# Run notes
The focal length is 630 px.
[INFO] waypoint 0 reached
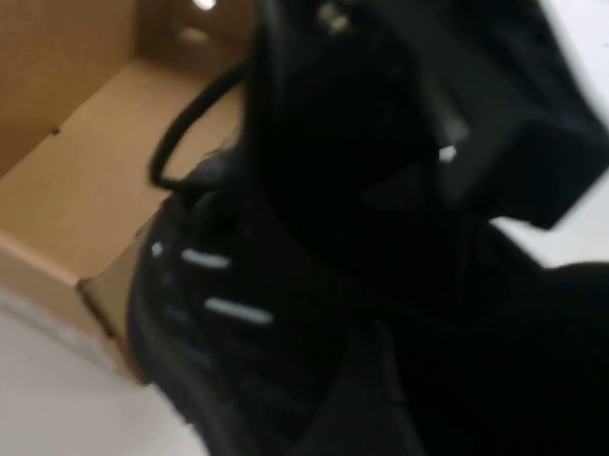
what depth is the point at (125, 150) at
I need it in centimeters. 50.6
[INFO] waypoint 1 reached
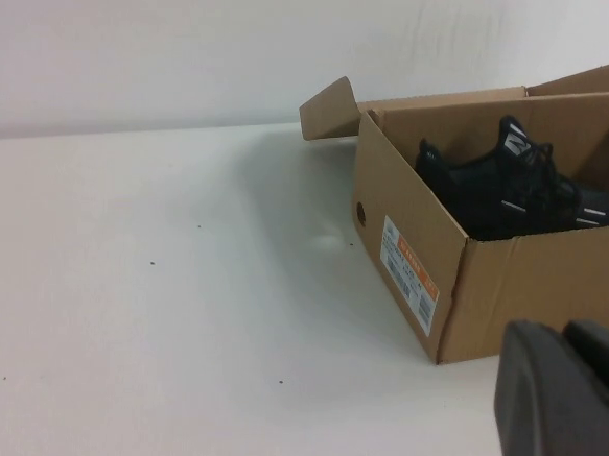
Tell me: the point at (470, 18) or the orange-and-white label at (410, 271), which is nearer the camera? orange-and-white label at (410, 271)
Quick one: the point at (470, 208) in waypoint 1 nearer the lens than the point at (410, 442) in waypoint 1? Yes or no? no
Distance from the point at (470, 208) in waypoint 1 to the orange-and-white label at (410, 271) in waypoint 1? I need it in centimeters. 10.4
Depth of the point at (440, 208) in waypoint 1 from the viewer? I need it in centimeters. 45.7
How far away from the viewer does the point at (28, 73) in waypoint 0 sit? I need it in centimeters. 48.0
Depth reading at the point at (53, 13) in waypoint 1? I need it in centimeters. 70.4
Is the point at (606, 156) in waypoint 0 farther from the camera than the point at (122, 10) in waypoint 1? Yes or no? no
